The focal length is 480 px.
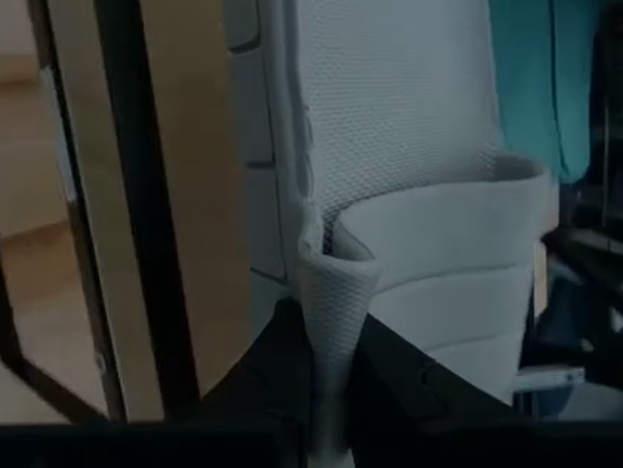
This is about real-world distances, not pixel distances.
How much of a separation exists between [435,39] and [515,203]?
0.05m

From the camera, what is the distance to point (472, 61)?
0.469 ft

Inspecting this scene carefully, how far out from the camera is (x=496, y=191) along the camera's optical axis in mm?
139

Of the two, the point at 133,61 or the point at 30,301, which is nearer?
the point at 133,61

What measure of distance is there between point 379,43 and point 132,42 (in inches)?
2.28

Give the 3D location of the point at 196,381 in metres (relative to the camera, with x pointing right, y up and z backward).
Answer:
(-0.031, -0.040, -0.125)

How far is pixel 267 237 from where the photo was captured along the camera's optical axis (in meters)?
0.11

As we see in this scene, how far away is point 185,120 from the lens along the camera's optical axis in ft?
0.37

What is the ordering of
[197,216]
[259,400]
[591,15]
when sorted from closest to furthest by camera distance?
[259,400], [197,216], [591,15]

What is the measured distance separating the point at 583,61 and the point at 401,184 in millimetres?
303

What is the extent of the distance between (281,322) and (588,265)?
2.202 feet

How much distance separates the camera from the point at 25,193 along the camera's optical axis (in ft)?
0.83

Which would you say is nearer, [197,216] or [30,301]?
[197,216]

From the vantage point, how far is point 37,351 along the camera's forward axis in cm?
26.0

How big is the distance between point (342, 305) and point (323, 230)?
0.089ft

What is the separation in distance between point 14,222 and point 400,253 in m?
0.22

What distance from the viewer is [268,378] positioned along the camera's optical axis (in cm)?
6.9

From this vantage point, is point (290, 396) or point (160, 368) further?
point (160, 368)

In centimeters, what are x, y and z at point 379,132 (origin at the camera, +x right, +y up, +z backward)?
(1.7, 2.5, -12.2)

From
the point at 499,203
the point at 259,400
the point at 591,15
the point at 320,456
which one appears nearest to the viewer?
the point at 259,400

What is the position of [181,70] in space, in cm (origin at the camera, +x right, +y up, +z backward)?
(-3.0, 3.8, -11.0)

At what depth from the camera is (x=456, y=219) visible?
136mm

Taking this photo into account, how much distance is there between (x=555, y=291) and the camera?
2.01 metres
